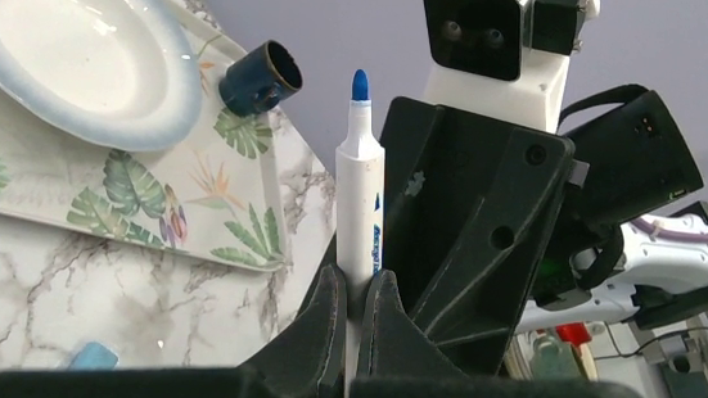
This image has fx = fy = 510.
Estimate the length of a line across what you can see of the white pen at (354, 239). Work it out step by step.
Actual size ≈ 1.2 cm
Opposite edges: (337, 239), (382, 239)
Size in the image = 382 - 337 = 45 px
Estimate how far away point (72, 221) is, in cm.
36.9
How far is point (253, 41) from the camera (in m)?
0.703
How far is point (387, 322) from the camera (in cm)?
10.0
